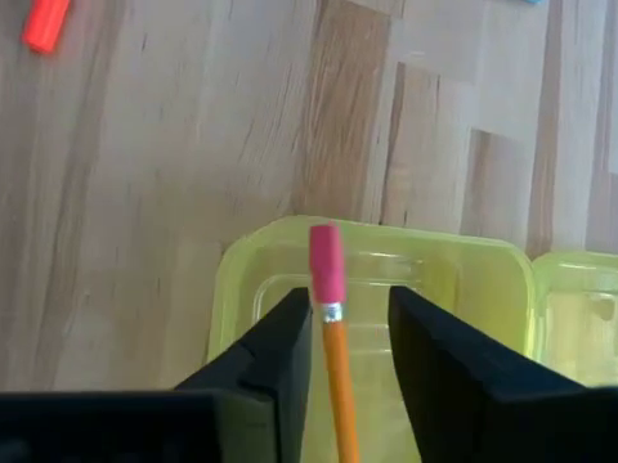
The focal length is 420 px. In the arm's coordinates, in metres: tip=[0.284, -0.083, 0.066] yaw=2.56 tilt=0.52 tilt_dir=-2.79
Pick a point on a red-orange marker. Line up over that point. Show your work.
Red-orange marker: at (43, 26)
Going straight down, the gripper lands at: (285, 283)
Offset right in the image ≈ -0.093 m
Offset up in the image ≈ 0.094 m
Image right, in the arm's axes = (cos(yaw), sin(yaw)) = (cos(2.56), sin(2.56)) = (-0.836, 0.549)
Image up, in the arm's axes = (-sin(yaw), cos(yaw)) = (-0.549, -0.836)
Move = offset right · image right + offset up · image up = -0.093 · (-0.836, 0.549) + 0.094 · (-0.549, -0.836) = (0.026, -0.130) m
Goal = tip + move = (0.284, -0.083) + (0.026, -0.130) = (0.310, -0.213) m
Distance to move = √(0.026² + (-0.130)²) = 0.133 m
Lined up already (within 0.02 m)? 0.133 ≥ 0.02, so no
